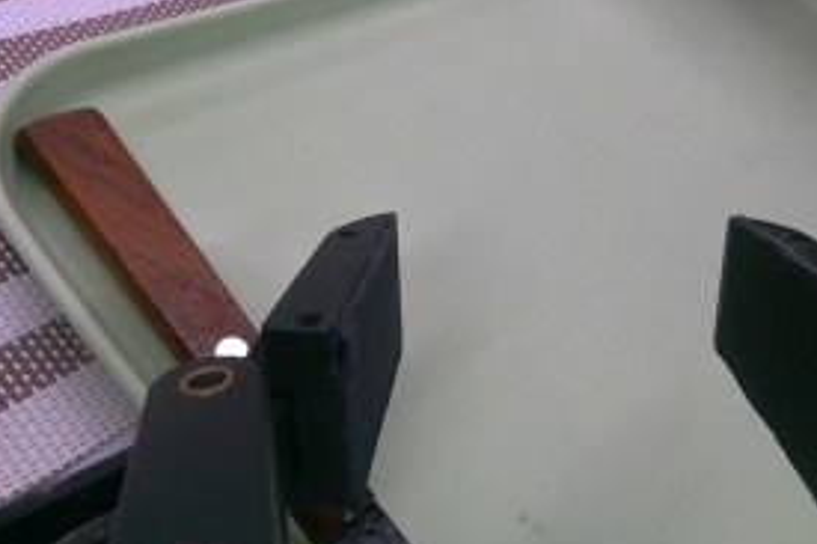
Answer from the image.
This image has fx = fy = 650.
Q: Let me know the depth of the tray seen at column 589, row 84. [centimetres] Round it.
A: I'd estimate 22 centimetres.
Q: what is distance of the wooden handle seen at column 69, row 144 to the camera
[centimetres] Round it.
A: It's 13 centimetres away.
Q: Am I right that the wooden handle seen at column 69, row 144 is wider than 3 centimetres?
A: No.
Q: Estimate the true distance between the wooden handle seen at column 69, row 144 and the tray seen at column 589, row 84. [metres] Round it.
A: I get 0.16 metres.
